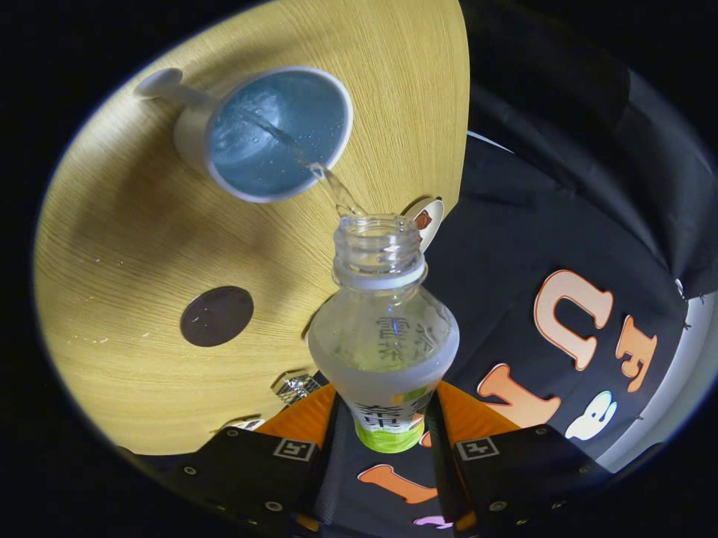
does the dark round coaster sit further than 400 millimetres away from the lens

Nope

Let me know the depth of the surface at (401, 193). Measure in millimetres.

~356 millimetres

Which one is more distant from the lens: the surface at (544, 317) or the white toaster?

Not in the image

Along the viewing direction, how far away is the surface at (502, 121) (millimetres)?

~658 millimetres

